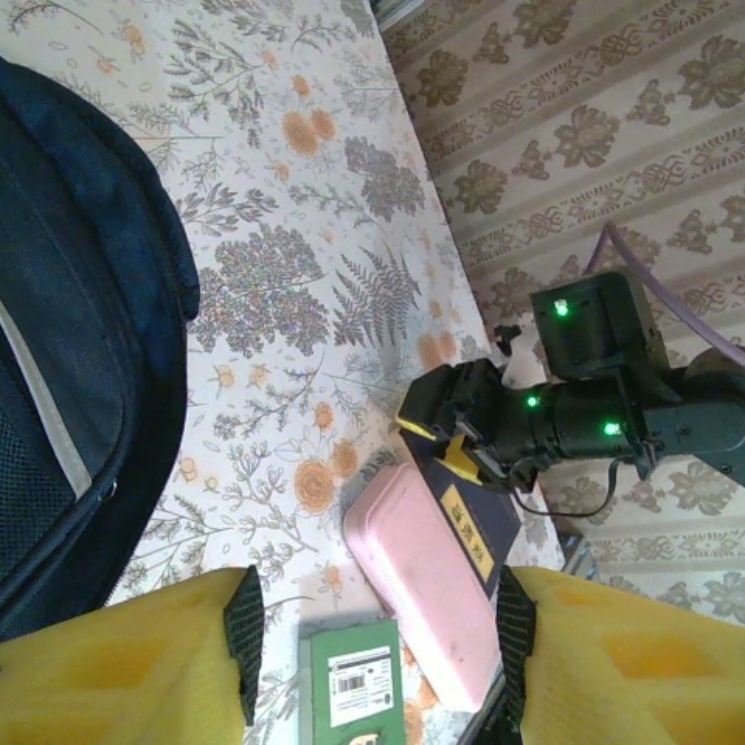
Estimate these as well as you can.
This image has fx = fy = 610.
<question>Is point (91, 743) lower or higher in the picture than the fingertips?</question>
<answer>lower</answer>
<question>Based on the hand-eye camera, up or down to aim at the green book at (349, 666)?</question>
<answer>down</answer>
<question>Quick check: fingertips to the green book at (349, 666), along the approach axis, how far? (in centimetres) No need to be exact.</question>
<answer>21 centimetres</answer>
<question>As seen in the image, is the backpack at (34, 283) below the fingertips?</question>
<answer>no</answer>
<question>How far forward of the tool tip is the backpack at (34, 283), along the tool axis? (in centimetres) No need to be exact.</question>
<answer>17 centimetres</answer>
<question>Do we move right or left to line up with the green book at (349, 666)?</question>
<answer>left</answer>
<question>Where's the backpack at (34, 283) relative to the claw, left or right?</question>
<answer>left</answer>
